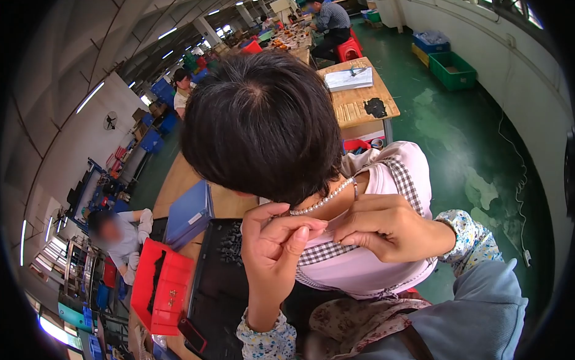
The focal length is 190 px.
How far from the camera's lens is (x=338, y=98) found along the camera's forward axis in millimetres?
904

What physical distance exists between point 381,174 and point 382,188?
2.3 cm

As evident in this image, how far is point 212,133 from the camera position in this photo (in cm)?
16.0

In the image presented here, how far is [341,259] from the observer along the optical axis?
0.816ft

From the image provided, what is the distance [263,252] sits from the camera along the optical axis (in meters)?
0.19

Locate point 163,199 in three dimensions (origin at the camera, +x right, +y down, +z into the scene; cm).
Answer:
(-87.4, 14.2, 113.1)

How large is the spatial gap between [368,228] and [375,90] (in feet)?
2.96

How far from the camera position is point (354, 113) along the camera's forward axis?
799 millimetres

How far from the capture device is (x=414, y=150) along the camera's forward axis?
0.26 metres

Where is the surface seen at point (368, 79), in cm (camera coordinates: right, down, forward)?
(43.6, -53.8, 84.9)

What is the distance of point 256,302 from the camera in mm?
188

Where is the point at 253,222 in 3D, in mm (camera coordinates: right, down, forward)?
(-36, 45, 194)

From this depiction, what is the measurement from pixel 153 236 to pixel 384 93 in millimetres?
1512

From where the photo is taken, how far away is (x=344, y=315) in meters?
0.44

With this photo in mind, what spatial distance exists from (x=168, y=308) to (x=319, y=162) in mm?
805

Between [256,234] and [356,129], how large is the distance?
1183 mm

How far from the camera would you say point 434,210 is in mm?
945

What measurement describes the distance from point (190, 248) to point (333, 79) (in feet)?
3.91
